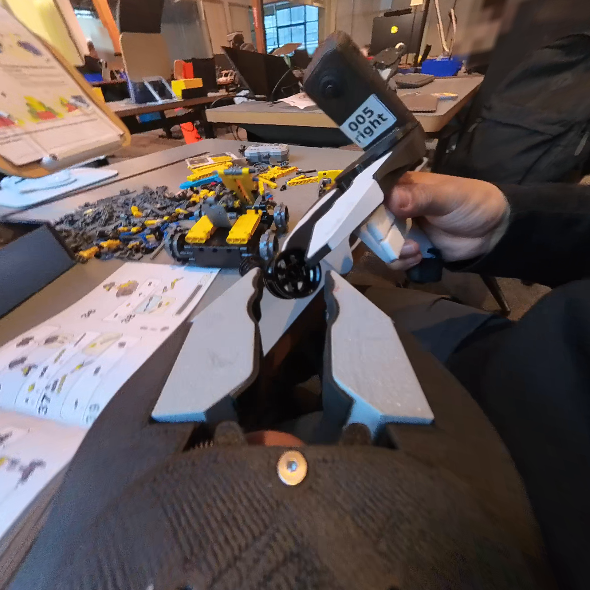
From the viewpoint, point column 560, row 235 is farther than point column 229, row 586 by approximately 19 cm.
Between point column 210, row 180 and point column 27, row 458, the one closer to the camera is point column 27, row 458.
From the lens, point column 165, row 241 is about 28 cm away.
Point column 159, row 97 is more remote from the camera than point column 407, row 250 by 147 cm.
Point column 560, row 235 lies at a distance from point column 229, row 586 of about 33 cm.
